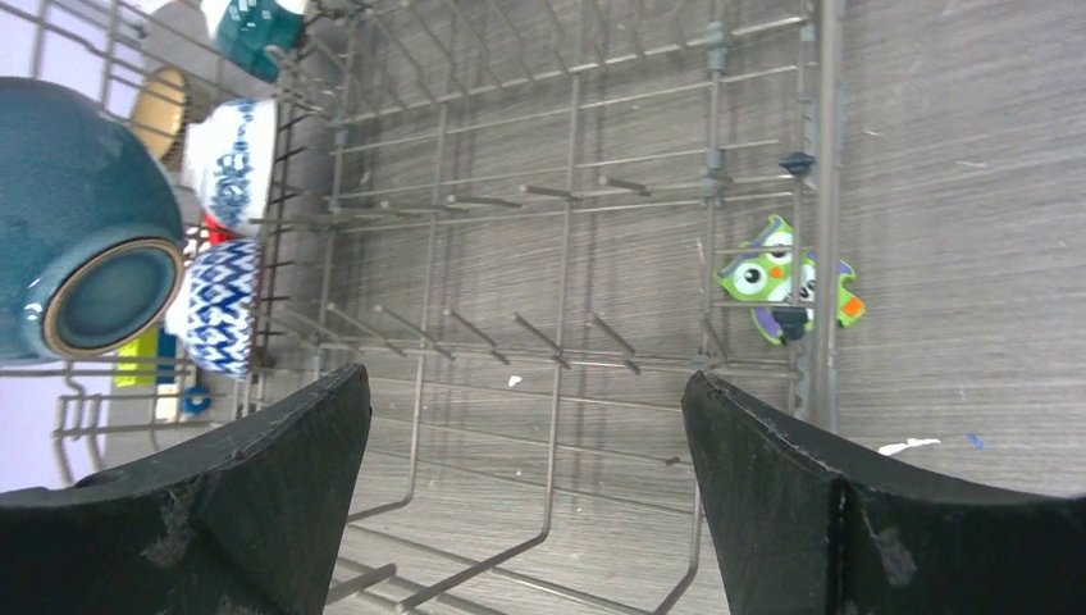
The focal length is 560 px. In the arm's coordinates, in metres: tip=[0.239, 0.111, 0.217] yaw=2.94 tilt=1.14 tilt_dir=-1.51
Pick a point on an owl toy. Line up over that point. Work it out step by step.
Owl toy: at (756, 276)
Going straight down, the gripper lands at: (708, 404)
Offset right in the image ≈ 0.035 m
Offset up in the image ≈ 0.067 m
Image right, in the arm's axes = (cos(yaw), sin(yaw)) = (cos(2.94), sin(2.94)) = (-0.980, 0.200)
Image up, in the arm's axes = (-sin(yaw), cos(yaw)) = (-0.200, -0.980)
Move = offset right · image right + offset up · image up = 0.035 · (-0.980, 0.200) + 0.067 · (-0.200, -0.980) = (-0.048, -0.059) m
Target = tip + move = (0.239, 0.111) + (-0.048, -0.059) = (0.191, 0.052) m
Length of the move = √((-0.048)² + (-0.059)²) = 0.076 m
Lined up before the move (within 0.02 m)? 0.076 ≥ 0.02, so no
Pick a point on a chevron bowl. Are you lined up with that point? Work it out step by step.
Chevron bowl: at (224, 272)
Going straight down, the gripper lands at: (708, 404)
Offset right in the image ≈ -0.306 m
Offset up in the image ≈ 0.097 m
Image right, in the arm's axes = (cos(yaw), sin(yaw)) = (cos(2.94), sin(2.94)) = (-0.980, 0.200)
Image up, in the arm's axes = (-sin(yaw), cos(yaw)) = (-0.200, -0.980)
Move = offset right · image right + offset up · image up = -0.306 · (-0.980, 0.200) + 0.097 · (-0.200, -0.980) = (0.280, -0.156) m
Target = tip + move = (0.239, 0.111) + (0.280, -0.156) = (0.519, -0.045) m
Length of the move = √(0.280² + (-0.156)²) = 0.321 m
Lined up (within 0.02 m)? 0.321 ≥ 0.02, so no
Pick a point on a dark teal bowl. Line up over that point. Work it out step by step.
Dark teal bowl: at (92, 233)
Going straight down, the gripper lands at: (708, 404)
Offset right in the image ≈ -0.167 m
Offset up in the image ≈ 0.060 m
Image right, in the arm's axes = (cos(yaw), sin(yaw)) = (cos(2.94), sin(2.94)) = (-0.980, 0.200)
Image up, in the arm's axes = (-sin(yaw), cos(yaw)) = (-0.200, -0.980)
Move = offset right · image right + offset up · image up = -0.167 · (-0.980, 0.200) + 0.060 · (-0.200, -0.980) = (0.152, -0.092) m
Target = tip + move = (0.239, 0.111) + (0.152, -0.092) = (0.391, 0.019) m
Length of the move = √(0.152² + (-0.092)²) = 0.178 m
Lined up before the move (within 0.02 m)? 0.178 ≥ 0.02, so no
